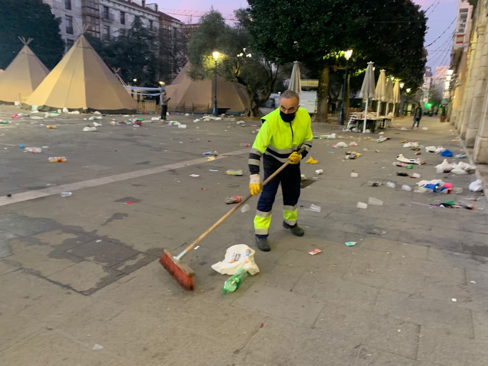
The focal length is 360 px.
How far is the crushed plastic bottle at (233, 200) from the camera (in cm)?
561.7
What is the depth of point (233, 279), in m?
3.095
